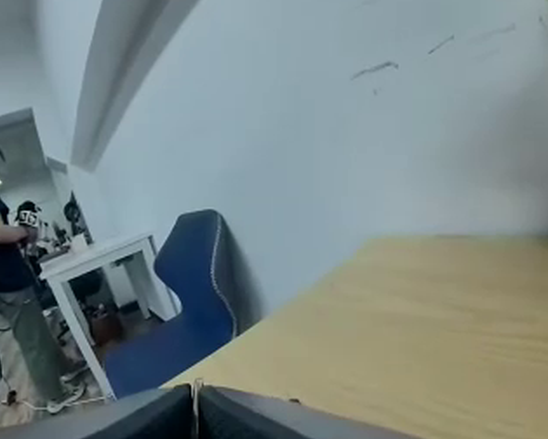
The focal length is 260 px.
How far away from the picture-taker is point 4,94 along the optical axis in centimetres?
160.2

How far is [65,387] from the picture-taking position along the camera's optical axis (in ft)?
3.71

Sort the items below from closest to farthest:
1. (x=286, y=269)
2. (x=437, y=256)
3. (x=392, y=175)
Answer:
(x=437, y=256), (x=392, y=175), (x=286, y=269)

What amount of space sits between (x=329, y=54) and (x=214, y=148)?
41.3 cm

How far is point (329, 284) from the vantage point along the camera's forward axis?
0.38 meters

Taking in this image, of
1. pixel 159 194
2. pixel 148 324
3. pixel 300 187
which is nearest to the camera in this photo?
pixel 300 187

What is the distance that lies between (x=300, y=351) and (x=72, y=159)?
2.51 m

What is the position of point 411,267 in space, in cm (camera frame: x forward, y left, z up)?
(35.1, -18.6, -5.9)

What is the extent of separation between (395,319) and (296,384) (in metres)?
0.12

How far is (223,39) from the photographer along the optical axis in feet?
1.93

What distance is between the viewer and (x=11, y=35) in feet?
5.30

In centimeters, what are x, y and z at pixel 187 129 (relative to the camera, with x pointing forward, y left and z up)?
(81.4, 27.1, 30.1)

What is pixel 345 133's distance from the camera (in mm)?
486

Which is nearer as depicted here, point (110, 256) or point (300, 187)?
point (300, 187)

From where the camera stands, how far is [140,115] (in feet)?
3.37

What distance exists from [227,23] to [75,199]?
2384 millimetres

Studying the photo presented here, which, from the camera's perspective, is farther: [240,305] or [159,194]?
[159,194]

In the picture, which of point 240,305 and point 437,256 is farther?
point 240,305

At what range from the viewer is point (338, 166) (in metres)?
0.52

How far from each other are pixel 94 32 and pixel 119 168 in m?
0.94

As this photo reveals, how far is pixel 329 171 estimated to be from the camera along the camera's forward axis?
0.53 m

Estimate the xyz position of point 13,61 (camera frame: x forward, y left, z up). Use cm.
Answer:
(165.0, 247.8, 178.1)

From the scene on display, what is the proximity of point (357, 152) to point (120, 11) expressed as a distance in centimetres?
85.4
